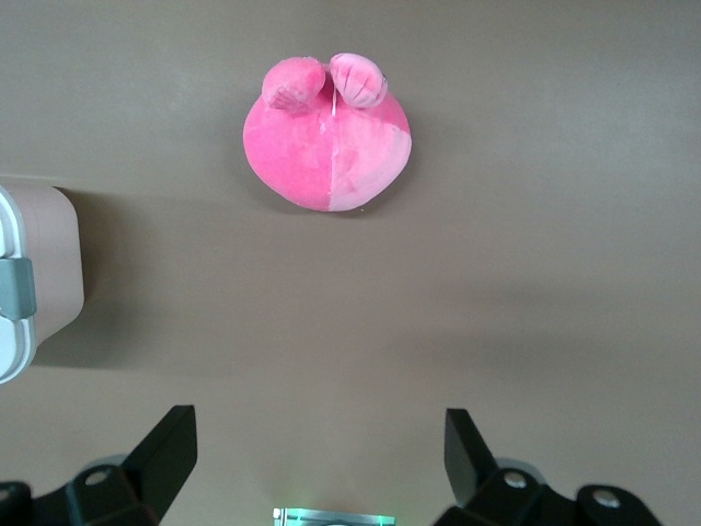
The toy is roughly 18.0 centimeters across.
